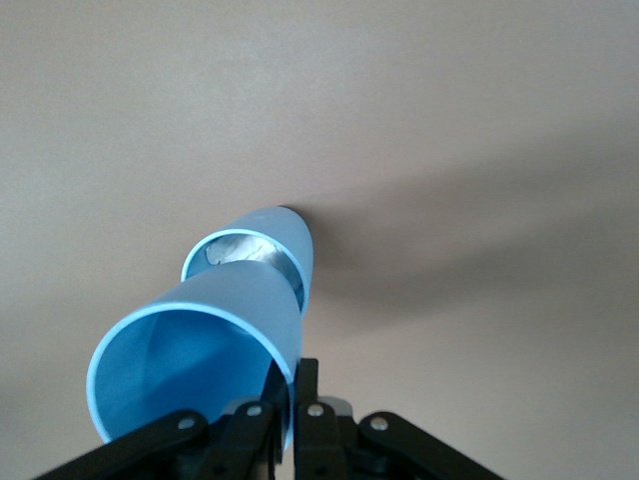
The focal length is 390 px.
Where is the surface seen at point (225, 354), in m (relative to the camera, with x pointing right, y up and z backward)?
(-0.053, -0.062, -0.211)

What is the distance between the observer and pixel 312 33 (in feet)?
0.948

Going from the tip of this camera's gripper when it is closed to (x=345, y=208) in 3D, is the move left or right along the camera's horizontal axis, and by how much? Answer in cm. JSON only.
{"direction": "right", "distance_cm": 3.1}

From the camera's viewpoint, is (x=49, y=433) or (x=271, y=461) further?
(x=49, y=433)

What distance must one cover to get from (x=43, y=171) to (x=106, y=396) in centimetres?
28.8

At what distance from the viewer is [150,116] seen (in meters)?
0.322

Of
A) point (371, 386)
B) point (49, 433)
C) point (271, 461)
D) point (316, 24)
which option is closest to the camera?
point (271, 461)

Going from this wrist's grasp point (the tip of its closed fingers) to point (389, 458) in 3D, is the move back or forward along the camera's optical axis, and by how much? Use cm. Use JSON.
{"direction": "back", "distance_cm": 6.4}

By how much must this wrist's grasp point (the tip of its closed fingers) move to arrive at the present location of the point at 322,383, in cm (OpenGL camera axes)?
(1.2, -7.7, -20.9)

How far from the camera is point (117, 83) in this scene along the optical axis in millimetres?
318

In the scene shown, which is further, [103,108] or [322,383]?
[322,383]

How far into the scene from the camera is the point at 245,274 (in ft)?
0.574

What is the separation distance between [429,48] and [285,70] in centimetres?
11.0

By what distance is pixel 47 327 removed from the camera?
0.397m

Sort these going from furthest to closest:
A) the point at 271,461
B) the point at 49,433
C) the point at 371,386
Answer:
1. the point at 49,433
2. the point at 371,386
3. the point at 271,461

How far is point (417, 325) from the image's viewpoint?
34.3 centimetres

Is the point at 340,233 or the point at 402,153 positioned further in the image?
the point at 340,233

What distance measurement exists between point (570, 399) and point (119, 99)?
473 mm

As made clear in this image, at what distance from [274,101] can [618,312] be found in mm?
331

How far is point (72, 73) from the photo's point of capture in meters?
0.321

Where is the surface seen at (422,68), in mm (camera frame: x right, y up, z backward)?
(75, 129, -286)

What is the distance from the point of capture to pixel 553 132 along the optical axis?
0.286 m

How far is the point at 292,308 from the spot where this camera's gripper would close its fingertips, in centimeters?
3.5

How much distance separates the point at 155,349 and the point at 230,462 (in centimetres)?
11.7

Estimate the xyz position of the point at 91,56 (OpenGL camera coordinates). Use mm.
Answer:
(-190, 152, -315)

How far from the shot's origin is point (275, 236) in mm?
225

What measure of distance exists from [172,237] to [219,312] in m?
0.241
